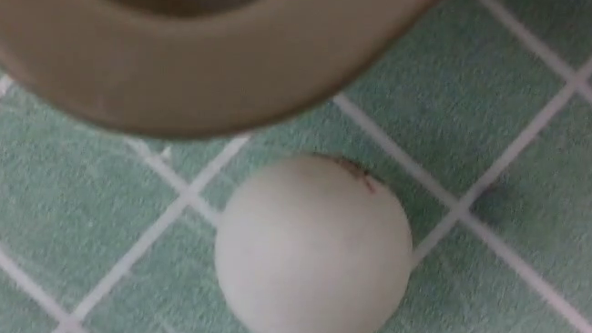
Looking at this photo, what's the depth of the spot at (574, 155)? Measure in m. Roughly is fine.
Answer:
Looks like 0.19 m.
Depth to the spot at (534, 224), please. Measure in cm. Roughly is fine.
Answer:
The camera is 19 cm from the spot at (534, 224).
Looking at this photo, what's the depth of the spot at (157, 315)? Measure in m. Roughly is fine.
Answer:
Looks like 0.18 m.
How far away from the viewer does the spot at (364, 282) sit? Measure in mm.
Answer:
About 151 mm from the camera.
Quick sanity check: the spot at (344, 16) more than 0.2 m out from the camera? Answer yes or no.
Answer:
no
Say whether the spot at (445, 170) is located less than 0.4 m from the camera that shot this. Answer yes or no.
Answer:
yes
